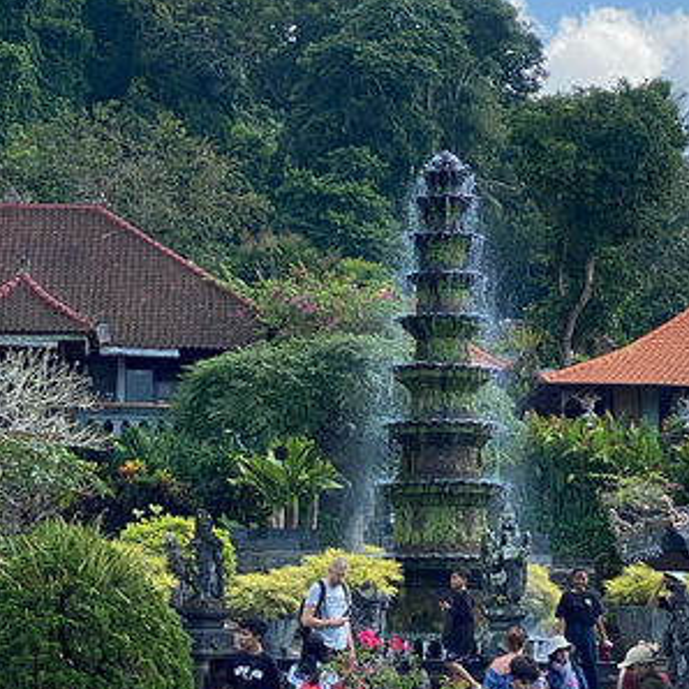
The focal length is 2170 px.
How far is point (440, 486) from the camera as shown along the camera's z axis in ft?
101

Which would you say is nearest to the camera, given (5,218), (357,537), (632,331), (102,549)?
(102,549)

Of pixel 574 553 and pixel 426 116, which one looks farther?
pixel 426 116

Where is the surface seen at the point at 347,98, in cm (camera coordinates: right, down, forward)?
(11, -823, 7225)

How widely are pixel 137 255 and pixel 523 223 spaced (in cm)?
1771

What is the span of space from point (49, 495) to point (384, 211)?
106 ft

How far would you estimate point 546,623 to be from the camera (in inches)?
1335

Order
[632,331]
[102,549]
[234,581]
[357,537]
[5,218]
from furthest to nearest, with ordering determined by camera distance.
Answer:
[632,331] > [5,218] > [357,537] > [234,581] > [102,549]

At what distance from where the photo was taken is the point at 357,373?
47.5m

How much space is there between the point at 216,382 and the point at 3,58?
3038 centimetres

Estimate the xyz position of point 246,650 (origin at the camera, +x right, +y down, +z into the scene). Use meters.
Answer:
(-0.80, 2.50, 17.81)

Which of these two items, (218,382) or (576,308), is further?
(576,308)

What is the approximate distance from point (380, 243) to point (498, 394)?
17785mm

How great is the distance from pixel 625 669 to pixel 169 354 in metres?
35.3

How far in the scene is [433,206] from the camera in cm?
3124

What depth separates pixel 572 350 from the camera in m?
65.1

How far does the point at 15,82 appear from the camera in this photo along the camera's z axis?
75.3m

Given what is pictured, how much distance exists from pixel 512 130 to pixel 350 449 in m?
18.1

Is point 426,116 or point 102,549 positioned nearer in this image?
point 102,549

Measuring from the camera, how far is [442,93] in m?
74.3

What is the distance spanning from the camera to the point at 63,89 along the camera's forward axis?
7837 cm

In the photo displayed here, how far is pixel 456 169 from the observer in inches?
1241

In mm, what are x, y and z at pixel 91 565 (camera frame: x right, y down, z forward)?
(-1950, 1700, 16819)
